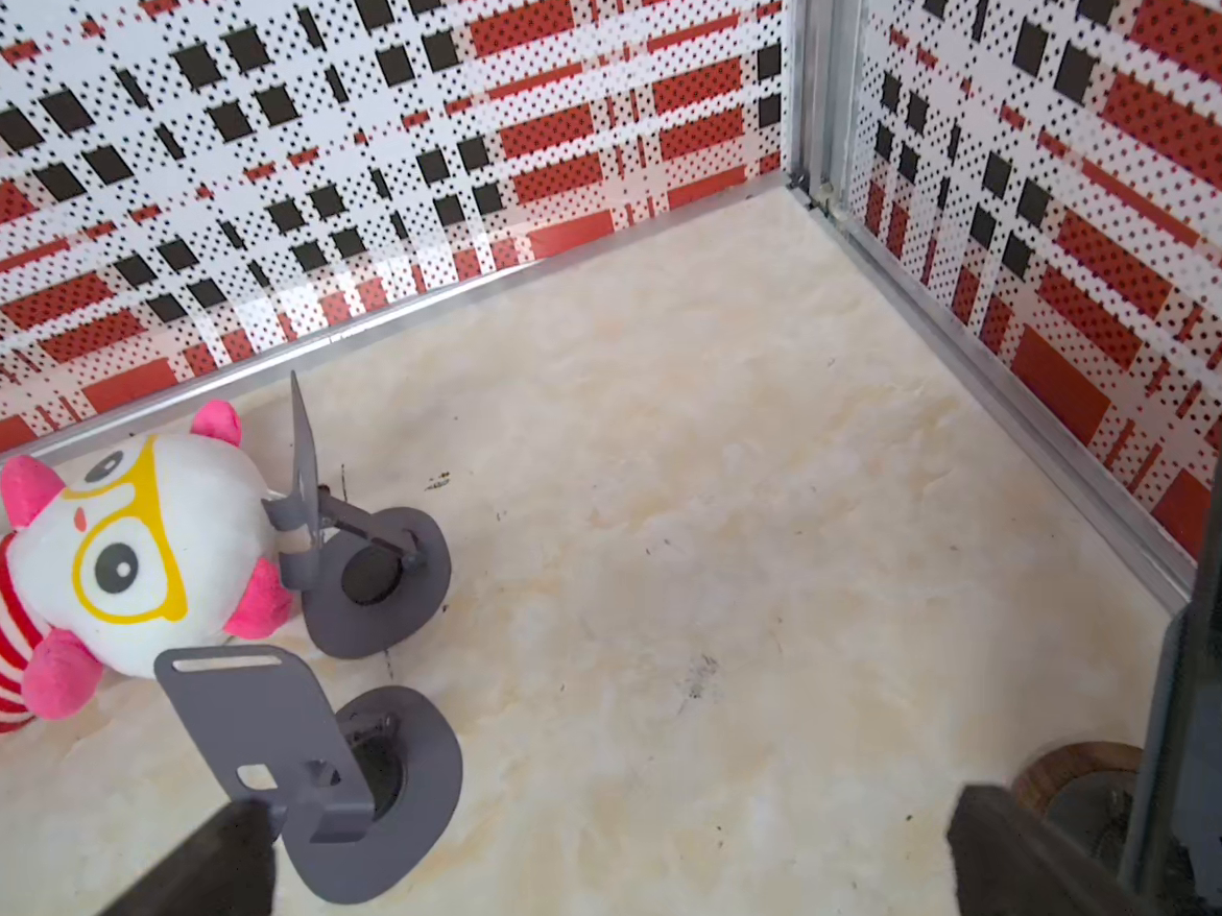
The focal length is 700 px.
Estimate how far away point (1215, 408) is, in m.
0.326
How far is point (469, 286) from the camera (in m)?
0.555
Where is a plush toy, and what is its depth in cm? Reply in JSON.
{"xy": [132, 568], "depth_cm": 32.5}
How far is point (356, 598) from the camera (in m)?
0.376
